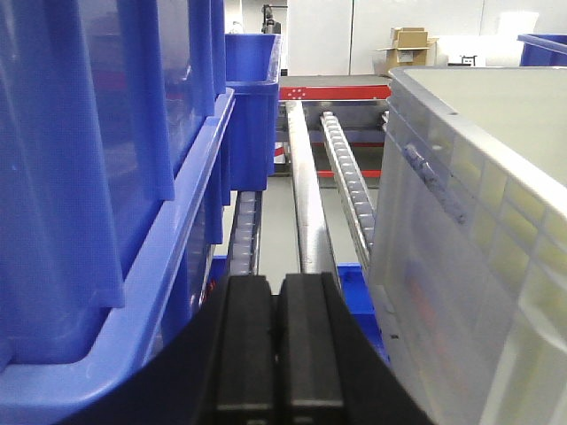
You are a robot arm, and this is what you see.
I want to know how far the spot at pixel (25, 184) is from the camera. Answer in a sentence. Relative to the camera, the spot at pixel (25, 184) sits at a depth of 135 mm.
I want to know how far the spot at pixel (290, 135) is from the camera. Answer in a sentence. Relative to the camera, the spot at pixel (290, 135) sits at a depth of 876 mm.
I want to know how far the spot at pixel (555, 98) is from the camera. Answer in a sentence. Relative to the camera, the spot at pixel (555, 98) sits at a depth of 385 mm.
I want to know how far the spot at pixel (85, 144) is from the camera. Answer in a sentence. Relative to the camera, the spot at pixel (85, 144) sits at a depth of 151 mm.
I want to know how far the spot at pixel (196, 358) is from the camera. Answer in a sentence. Relative to the camera, the spot at pixel (196, 358) sits at a depth of 79 mm.
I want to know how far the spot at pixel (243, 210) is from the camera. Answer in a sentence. Relative to the camera, the spot at pixel (243, 210) sits at a depth of 643 mm.
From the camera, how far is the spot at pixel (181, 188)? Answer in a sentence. The camera is separated from the spot at pixel (181, 188) by 292 mm.
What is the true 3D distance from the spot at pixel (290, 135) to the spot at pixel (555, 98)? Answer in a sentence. The distance from the spot at pixel (290, 135) to the spot at pixel (555, 98) is 536 mm.
